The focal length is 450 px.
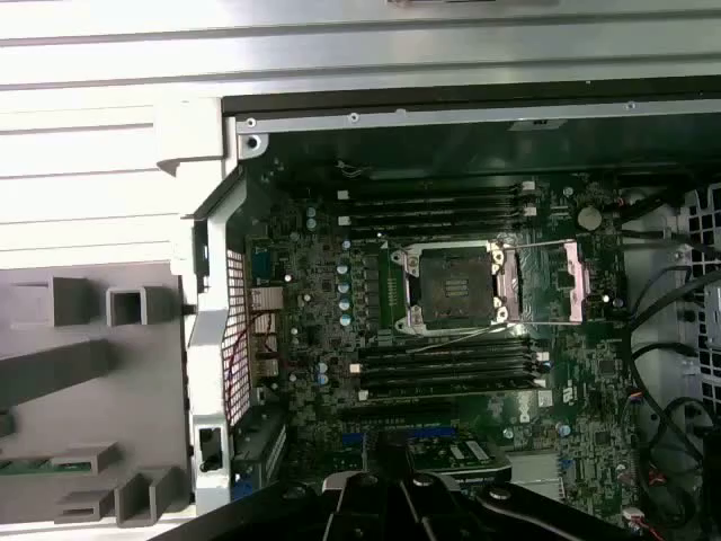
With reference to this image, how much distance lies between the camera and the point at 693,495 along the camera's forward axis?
0.351m

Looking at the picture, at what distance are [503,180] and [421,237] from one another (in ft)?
0.268

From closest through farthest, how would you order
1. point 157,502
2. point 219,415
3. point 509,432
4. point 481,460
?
point 219,415 < point 481,460 < point 157,502 < point 509,432

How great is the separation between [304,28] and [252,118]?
0.223 m

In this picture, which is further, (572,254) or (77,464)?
(77,464)

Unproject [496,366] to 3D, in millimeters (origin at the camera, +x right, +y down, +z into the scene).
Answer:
(111, 73, 361)

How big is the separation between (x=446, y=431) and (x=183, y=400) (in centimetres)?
21.9

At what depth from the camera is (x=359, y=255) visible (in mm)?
364

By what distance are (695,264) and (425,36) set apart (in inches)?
11.95

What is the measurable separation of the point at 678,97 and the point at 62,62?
0.456m

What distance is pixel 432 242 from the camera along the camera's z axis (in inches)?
14.34

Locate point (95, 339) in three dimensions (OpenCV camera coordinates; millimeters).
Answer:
(-221, 53, 370)

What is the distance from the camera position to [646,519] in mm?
360

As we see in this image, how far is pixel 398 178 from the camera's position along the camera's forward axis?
36.6 centimetres

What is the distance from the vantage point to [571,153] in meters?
0.321

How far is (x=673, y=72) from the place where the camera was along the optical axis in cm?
39.3

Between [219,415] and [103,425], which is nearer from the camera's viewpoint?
[219,415]

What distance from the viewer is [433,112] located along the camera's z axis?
0.217 metres

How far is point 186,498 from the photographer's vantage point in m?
0.369

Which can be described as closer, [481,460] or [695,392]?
[481,460]

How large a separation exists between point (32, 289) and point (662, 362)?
540mm

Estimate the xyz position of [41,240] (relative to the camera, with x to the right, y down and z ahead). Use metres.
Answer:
(-0.273, -0.031, 0.378)

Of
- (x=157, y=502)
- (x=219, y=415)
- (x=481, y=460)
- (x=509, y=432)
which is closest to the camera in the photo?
(x=219, y=415)
